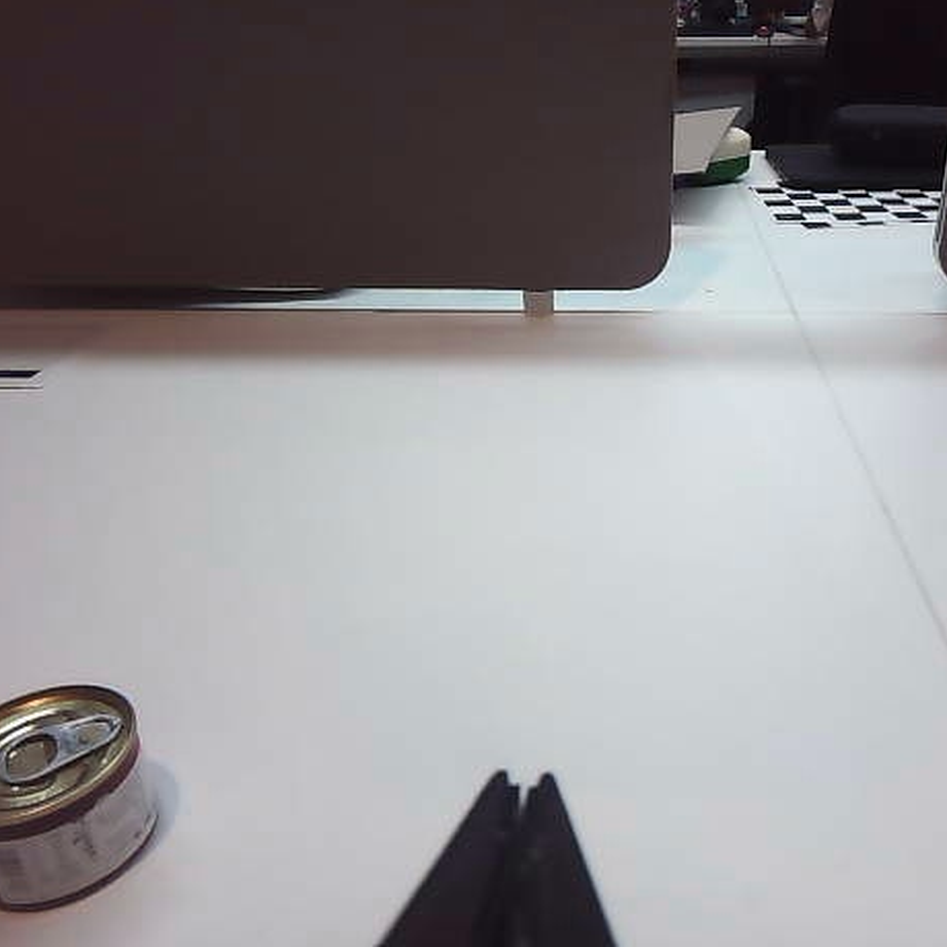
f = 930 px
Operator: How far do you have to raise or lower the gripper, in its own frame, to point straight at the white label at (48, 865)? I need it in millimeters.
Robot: down: 153 mm
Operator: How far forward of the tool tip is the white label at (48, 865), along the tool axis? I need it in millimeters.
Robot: 96 mm
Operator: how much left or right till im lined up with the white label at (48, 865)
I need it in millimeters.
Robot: left: 151 mm
